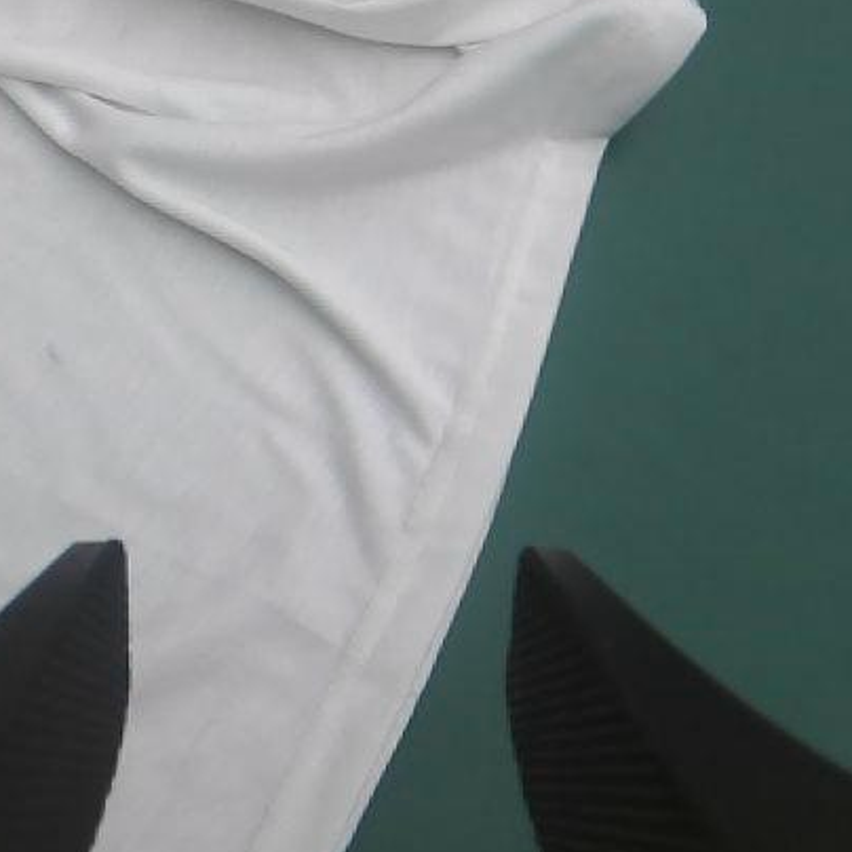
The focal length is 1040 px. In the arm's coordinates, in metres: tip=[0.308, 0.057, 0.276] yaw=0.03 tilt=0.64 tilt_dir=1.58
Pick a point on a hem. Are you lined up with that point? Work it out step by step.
Hem: at (450, 481)
Where the gripper would land if lowered straight down: (299, 632)
Gap right in the image ≈ 0.046 m
Gap up in the image ≈ 0.046 m
Image right, in the arm's axes = (cos(yaw), sin(yaw)) = (cos(0.03), sin(0.03)) = (1.000, 0.030)
Image up, in the arm's axes = (-sin(yaw), cos(yaw)) = (-0.030, 1.000)
Move = gap right × image right + gap up × image up = 0.046 × (1.000, 0.030) + 0.046 × (-0.030, 1.000) = (0.045, 0.047) m
Goal = tip + move = (0.308, 0.057) + (0.045, 0.047) = (0.353, 0.104) m
Distance to move = √(0.045² + 0.047²) = 0.065 m
Lined up (within 0.02 m)? 0.065 ≥ 0.02, so no
